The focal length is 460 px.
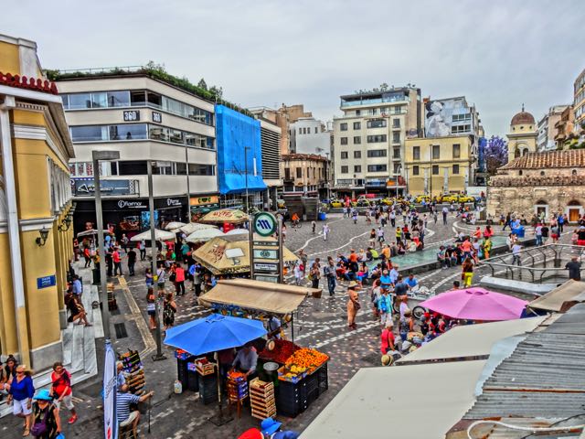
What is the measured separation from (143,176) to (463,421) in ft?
117

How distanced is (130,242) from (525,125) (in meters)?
61.2

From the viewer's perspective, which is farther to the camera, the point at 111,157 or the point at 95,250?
the point at 95,250

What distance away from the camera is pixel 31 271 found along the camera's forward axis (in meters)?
11.6

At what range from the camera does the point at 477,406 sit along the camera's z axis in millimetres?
4277

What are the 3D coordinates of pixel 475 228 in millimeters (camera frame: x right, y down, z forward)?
(16210, 768, 40438)

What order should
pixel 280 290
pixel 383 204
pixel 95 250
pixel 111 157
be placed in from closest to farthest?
1. pixel 111 157
2. pixel 280 290
3. pixel 95 250
4. pixel 383 204

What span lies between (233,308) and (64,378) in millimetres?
4510

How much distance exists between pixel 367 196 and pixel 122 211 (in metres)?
47.6

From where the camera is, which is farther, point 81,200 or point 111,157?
point 81,200

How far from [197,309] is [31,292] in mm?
7378

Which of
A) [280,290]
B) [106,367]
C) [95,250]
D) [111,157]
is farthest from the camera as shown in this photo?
[95,250]

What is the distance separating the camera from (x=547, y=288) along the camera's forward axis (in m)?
17.1

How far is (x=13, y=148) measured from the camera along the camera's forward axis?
37.2 feet

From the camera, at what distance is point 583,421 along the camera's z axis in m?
3.34

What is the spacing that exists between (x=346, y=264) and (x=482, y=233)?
48.4ft

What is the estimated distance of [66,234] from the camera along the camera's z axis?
2253cm

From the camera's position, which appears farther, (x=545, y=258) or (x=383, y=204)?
(x=383, y=204)

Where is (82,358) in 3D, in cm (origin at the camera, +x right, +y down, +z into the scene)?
(-591, 393, 1288)

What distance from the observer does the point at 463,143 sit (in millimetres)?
71438

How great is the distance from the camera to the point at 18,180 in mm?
11406

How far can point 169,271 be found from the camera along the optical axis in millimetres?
23641

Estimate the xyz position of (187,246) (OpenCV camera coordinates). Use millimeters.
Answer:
(-6549, 1687, 28609)
